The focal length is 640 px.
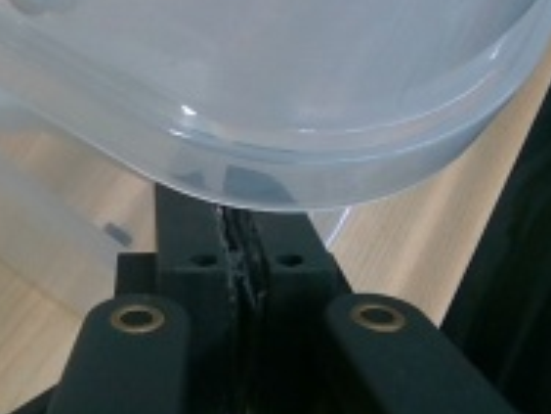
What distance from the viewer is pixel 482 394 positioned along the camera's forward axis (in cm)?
6.7

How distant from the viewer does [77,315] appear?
21.3cm

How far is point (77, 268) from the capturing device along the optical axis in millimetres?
214

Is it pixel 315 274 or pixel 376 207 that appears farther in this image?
pixel 376 207

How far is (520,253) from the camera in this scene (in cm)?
32.4

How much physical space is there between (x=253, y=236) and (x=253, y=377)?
21 mm

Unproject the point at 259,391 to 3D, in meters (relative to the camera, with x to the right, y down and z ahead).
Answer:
(-0.002, 0.025, 0.087)

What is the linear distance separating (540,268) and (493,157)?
56mm

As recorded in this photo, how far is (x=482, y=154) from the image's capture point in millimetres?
309

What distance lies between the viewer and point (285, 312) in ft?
0.282

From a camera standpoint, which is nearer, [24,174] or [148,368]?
[148,368]

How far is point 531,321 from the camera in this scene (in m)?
0.303

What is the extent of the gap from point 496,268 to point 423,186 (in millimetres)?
66

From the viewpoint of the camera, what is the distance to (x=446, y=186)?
295 millimetres

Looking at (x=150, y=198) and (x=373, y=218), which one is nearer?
(x=150, y=198)

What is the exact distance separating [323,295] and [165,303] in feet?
0.071

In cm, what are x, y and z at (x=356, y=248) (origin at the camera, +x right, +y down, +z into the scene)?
(3.2, 1.7, 26.9)

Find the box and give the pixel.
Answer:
[253,27]
